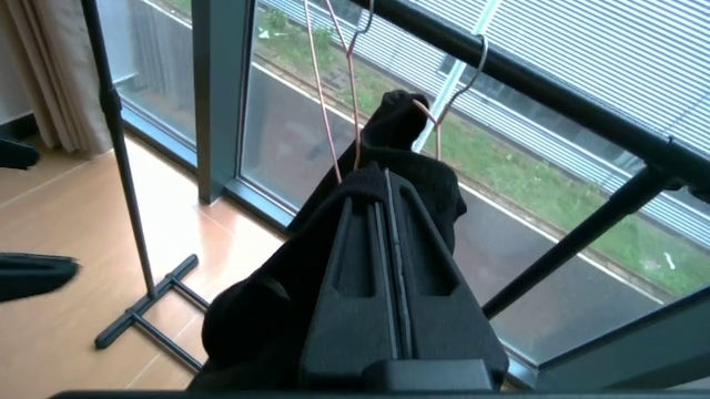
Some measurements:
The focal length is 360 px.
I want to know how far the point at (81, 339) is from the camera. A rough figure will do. 105cm
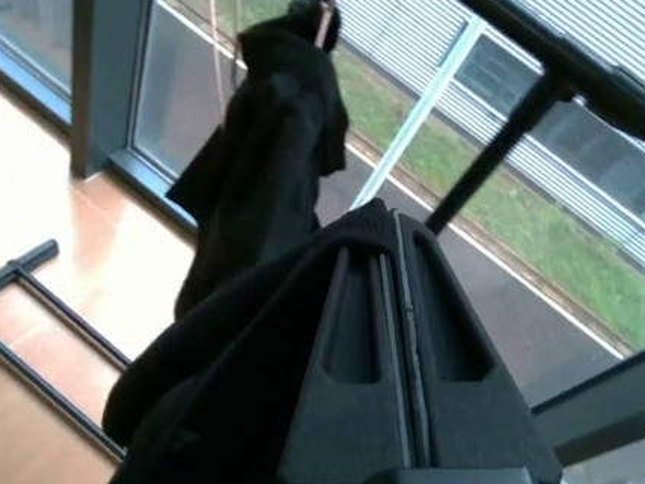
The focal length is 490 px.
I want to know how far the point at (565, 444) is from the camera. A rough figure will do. 107cm
